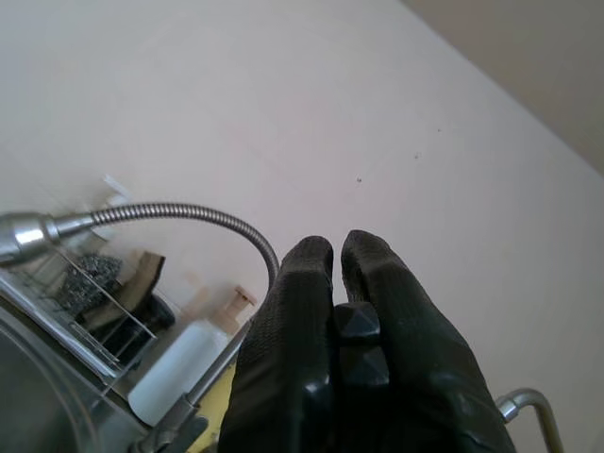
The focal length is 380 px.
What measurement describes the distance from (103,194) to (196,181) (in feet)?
0.42

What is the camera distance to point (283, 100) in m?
0.61

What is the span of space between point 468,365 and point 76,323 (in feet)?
1.62

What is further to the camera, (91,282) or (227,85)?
(227,85)

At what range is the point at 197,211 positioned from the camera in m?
0.35

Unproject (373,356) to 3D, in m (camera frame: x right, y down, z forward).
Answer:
(0.011, 0.022, 0.062)

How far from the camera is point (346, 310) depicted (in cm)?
6.5

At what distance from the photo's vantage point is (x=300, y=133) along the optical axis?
1.991 ft

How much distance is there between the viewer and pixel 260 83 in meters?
0.61

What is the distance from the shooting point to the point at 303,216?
0.58 metres

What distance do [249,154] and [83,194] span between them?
0.788 feet

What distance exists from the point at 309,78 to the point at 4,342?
21.19 inches

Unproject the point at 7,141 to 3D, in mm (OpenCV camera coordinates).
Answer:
(-409, -109, 528)

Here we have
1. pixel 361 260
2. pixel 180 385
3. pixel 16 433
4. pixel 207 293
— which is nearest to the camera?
pixel 361 260

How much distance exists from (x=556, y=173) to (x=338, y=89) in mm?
457

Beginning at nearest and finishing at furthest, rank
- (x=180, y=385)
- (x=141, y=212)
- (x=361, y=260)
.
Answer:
(x=361, y=260) → (x=141, y=212) → (x=180, y=385)

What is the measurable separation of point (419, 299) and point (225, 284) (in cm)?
49.7

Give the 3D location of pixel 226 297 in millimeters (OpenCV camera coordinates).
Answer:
(-106, 109, 537)

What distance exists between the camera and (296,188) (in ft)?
1.93

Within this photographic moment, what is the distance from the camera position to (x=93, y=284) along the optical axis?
45.2 centimetres

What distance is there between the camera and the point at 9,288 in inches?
17.25

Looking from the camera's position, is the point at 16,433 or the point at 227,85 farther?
the point at 227,85

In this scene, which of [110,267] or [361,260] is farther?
[110,267]
